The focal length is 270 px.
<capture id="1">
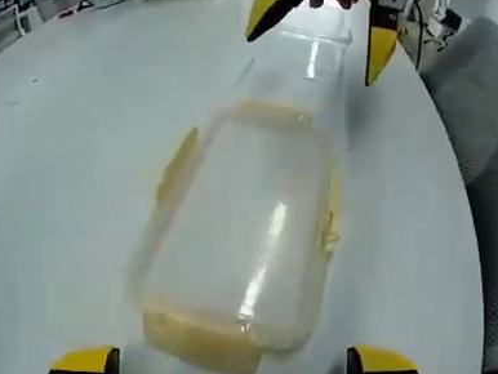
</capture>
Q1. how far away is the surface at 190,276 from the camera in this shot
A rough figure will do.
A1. About 6 in.

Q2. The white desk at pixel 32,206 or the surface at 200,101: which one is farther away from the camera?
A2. The surface at 200,101 is the farther one.

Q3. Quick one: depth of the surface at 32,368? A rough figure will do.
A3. Looks like 4 in.

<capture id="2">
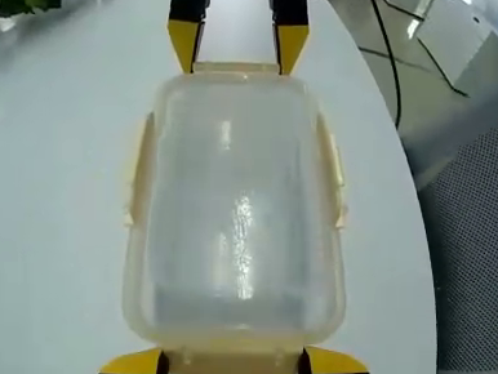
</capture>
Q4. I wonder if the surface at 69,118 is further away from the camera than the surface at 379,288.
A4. yes

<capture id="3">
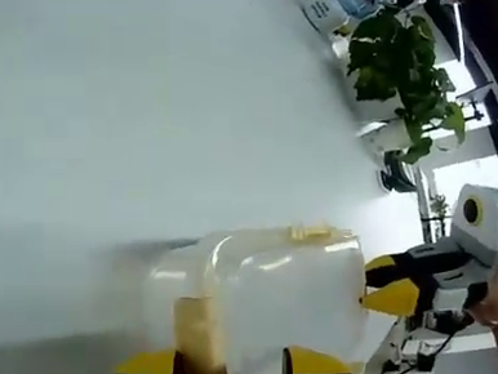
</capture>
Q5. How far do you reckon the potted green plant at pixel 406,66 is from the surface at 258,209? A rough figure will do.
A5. Roughly 19 in.

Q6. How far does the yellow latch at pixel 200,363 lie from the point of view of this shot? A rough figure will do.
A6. Approximately 4 in.

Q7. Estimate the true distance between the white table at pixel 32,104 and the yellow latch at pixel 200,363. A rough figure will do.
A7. Roughly 6 in.

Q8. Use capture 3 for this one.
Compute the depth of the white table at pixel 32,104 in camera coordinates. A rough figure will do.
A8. Roughly 5 in from the viewpoint.

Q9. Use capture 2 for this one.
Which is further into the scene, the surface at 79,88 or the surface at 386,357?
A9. The surface at 79,88 is more distant.

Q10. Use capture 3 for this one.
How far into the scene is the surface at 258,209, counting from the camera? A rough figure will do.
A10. Looks like 9 in.

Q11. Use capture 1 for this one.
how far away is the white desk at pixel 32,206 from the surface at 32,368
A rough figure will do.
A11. About 5 in apart.

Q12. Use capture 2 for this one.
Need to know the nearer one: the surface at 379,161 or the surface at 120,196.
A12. The surface at 120,196 is closer to the camera.

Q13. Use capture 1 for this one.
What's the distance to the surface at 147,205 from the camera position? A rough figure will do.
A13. 7 in or so.

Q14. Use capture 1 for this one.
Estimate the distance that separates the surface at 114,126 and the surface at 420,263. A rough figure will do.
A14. 11 in or so.

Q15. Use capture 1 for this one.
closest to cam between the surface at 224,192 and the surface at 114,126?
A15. I'd say the surface at 224,192.

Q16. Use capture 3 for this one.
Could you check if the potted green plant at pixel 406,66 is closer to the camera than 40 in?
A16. yes

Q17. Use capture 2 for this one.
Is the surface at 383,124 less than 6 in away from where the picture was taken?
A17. no

